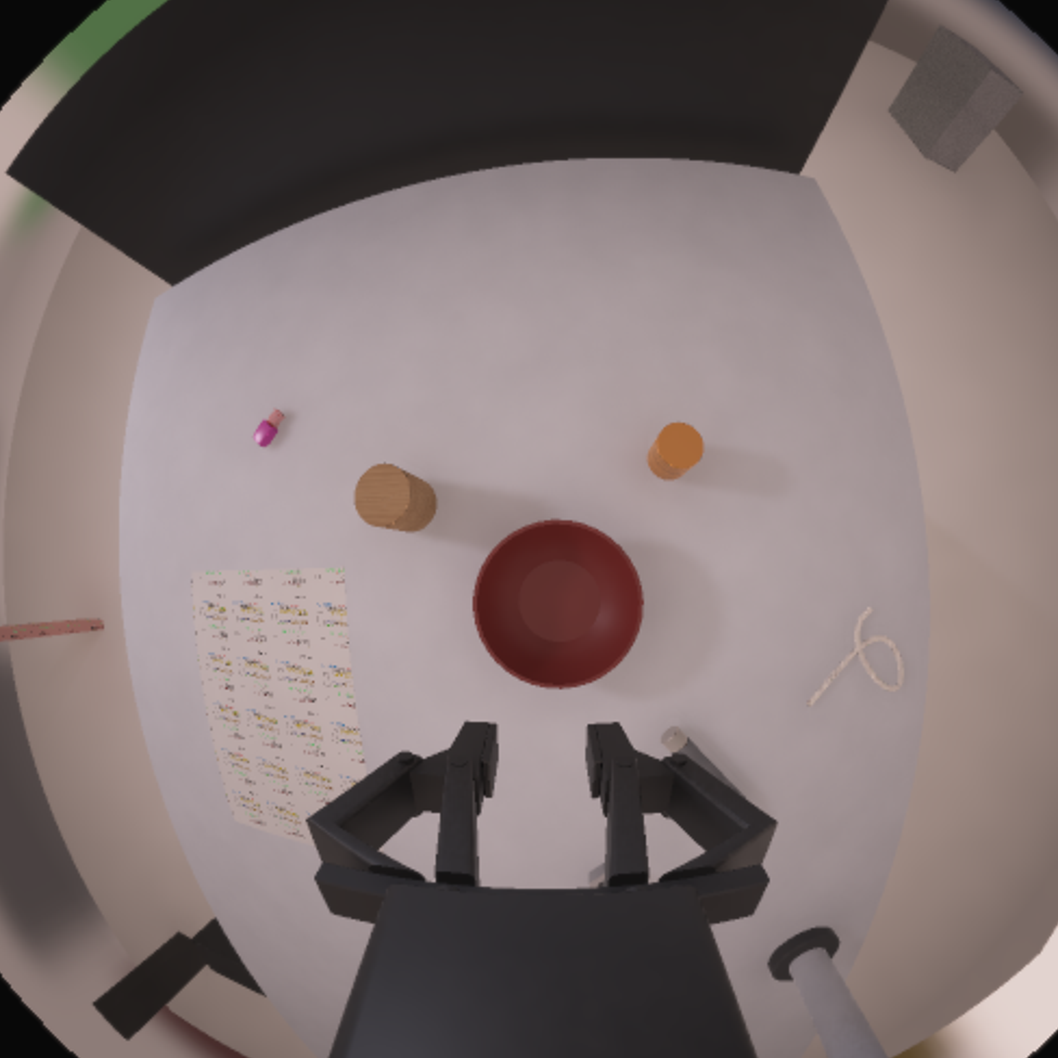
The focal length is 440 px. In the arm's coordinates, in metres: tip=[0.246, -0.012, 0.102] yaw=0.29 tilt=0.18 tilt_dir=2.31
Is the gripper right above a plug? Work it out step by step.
Plug: at (267, 428)
Where the gripper would land: (563, 637)
Error right in the picture ≈ -0.278 m
Error up in the picture ≈ 0.179 m
Picture right, in the arm's axes = (cos(yaw), sin(yaw)) = (cos(0.29), sin(0.29)) = (0.958, 0.286)
Picture up, in the arm's axes = (-sin(yaw), cos(yaw)) = (-0.286, 0.958)
Move = error right · picture right + error up · picture up = -0.278 · (0.958, 0.286) + 0.179 · (-0.286, 0.958) = (-0.318, 0.092) m
Target = tip + move = (0.246, -0.012) + (-0.318, 0.092) = (-0.072, 0.080) m
Length of the move = √((-0.318)² + 0.092²) = 0.331 m
Lined up (within 0.02 m)? 0.331 ≥ 0.02, so no
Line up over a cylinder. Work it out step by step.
Cylinder: at (395, 499)
Where the gripper would land: (563, 637)
Error right in the picture ≈ -0.113 m
Error up in the picture ≈ 0.100 m
Picture right, in the arm's axes = (cos(yaw), sin(yaw)) = (cos(0.29), sin(0.29)) = (0.958, 0.286)
Picture up, in the arm's axes = (-sin(yaw), cos(yaw)) = (-0.286, 0.958)
Move = error right · picture right + error up · picture up = -0.113 · (0.958, 0.286) + 0.100 · (-0.286, 0.958) = (-0.137, 0.063) m
Target = tip + move = (0.246, -0.012) + (-0.137, 0.063) = (0.109, 0.051) m
Length of the move = √((-0.137)² + 0.063²) = 0.151 m
Lined up before moving (within 0.02 m)? 0.151 ≥ 0.02, so no
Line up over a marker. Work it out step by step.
Marker: at (686, 744)
Where the gripper would land: (563, 637)
Error right in the picture ≈ 0.097 m
Error up in the picture ≈ -0.084 m
Picture right, in the arm's axes = (cos(yaw), sin(yaw)) = (cos(0.29), sin(0.29)) = (0.958, 0.286)
Picture up, in the arm's axes = (-sin(yaw), cos(yaw)) = (-0.286, 0.958)
Move = error right · picture right + error up · picture up = 0.097 · (0.958, 0.286) + (-0.084) · (-0.286, 0.958) = (0.117, -0.053) m
Target = tip + move = (0.246, -0.012) + (0.117, -0.053) = (0.363, -0.065) m
Length of the move = √(0.117² + (-0.053)²) = 0.128 m
Lined up before moving (within 0.02 m)? 0.128 ≥ 0.02, so no
